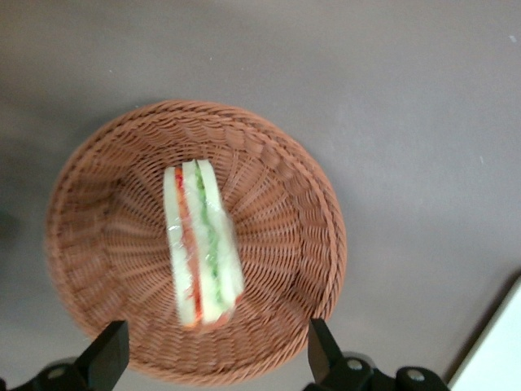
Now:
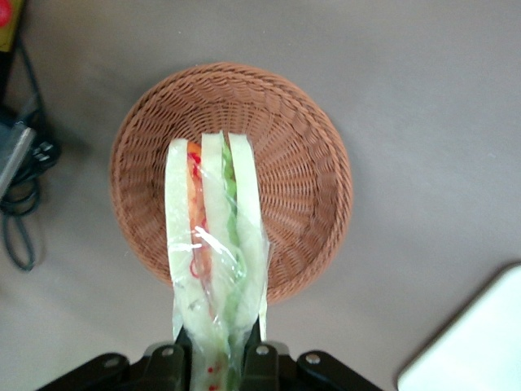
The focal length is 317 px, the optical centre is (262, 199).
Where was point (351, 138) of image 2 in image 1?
[329, 163]
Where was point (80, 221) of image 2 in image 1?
[20, 312]
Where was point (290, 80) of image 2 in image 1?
[250, 109]
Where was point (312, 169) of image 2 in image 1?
[292, 206]
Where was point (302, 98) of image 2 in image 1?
[269, 130]
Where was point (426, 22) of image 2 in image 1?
[389, 27]
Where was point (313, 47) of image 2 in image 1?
[270, 69]
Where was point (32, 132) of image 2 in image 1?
out of view
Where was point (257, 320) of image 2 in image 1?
on the gripper
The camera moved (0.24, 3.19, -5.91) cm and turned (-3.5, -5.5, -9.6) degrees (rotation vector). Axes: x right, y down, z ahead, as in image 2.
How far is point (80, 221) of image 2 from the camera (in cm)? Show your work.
Match in image 1: (20, 312)
Lens distortion: small
With the camera's turn undone = (20, 312) rotated by (3.5, 5.5, 9.6) degrees = (56, 248)
Shift in y = 248 - 221 = 27 px
Pixels from centre = 248 - 199 = 49 px
Depth = (focal length * move down - pixels from centre * move ahead) / shift = (317 * 3.19 - 49 * (-5.91)) / 27 = (1011.23 - (-289.59)) / 27 = 1300.82 / 27 = 48.2 cm
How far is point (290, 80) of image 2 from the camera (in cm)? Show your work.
Match in image 1: (250, 109)
Lens distortion: small
With the camera's turn undone = (250, 109) rotated by (3.5, 5.5, 9.6) degrees = (298, 89)
Shift in y = 89 - 80 = 9 px, too small to triangulate
Depth ~ 37.8 cm
